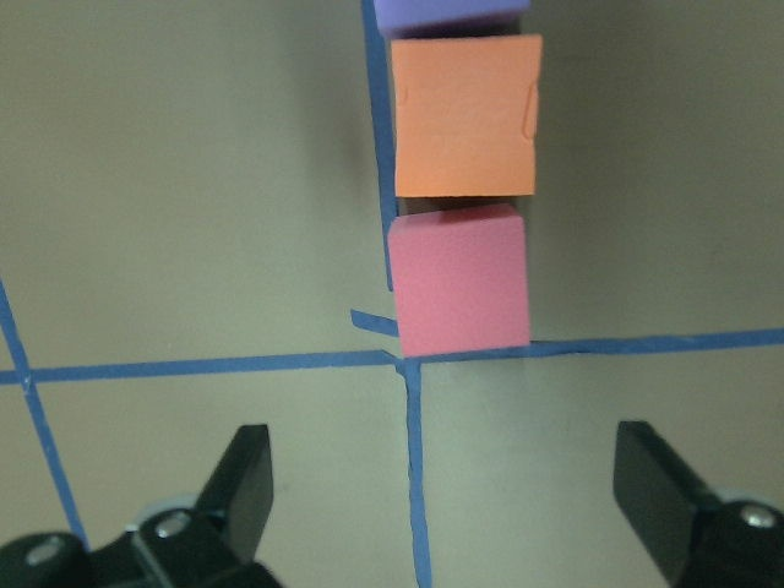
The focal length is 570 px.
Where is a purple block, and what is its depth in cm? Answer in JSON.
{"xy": [401, 18], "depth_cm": 22.2}
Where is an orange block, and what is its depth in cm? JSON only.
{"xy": [467, 94], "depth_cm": 23.1}
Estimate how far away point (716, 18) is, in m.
0.267
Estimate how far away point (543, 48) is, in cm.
27.8
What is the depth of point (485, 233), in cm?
25.3
